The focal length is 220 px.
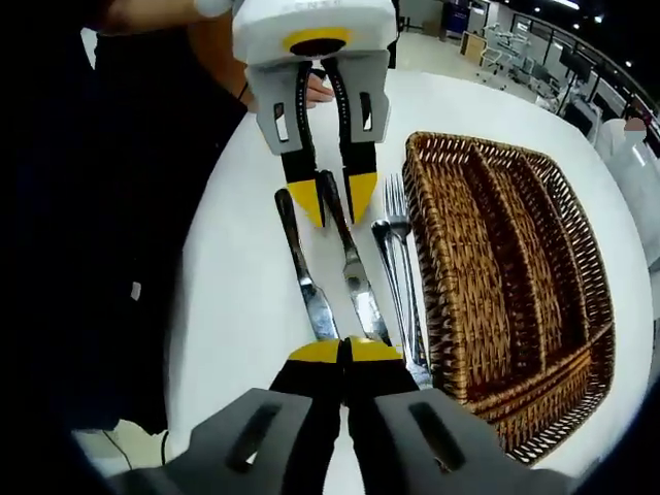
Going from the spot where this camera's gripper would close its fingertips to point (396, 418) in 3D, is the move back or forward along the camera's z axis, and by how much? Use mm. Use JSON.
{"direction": "back", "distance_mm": 84}

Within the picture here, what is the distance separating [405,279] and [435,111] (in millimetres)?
316

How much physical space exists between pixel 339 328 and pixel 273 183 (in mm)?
181

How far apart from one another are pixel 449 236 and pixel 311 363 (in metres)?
0.172

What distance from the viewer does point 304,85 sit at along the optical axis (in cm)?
10.7

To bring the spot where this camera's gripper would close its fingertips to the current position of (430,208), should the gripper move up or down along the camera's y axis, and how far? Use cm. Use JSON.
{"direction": "up", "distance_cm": 8.0}

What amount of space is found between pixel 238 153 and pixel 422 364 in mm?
350

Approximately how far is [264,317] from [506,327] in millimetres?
220

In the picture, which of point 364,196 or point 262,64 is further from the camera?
point 364,196

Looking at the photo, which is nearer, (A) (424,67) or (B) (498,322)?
(B) (498,322)

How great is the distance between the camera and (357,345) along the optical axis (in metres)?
0.094

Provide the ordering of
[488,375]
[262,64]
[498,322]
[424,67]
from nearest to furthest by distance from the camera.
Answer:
1. [262,64]
2. [488,375]
3. [498,322]
4. [424,67]

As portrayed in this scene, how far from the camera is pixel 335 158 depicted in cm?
25.9

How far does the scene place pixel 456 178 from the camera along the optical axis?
0.229m

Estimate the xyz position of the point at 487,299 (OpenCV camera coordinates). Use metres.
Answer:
(0.131, 0.053, 0.161)

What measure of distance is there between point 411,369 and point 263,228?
0.193 m

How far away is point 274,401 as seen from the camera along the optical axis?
0.051 metres

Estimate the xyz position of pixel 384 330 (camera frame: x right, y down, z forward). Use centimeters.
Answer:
(3.3, 7.3, 16.3)

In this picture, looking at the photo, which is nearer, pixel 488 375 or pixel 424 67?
pixel 488 375

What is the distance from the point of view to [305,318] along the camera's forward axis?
0.172m

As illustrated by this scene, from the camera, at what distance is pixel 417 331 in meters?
0.160

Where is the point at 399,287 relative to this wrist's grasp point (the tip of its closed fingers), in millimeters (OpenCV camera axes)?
(37, -16, 52)

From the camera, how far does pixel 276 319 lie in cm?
17.3

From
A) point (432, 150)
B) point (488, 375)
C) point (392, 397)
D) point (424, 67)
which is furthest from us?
point (424, 67)

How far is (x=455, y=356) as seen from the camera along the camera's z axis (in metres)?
0.107

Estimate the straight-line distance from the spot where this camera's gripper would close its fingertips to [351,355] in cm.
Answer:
4.2

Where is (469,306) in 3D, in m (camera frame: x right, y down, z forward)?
(0.110, 0.057, 0.160)
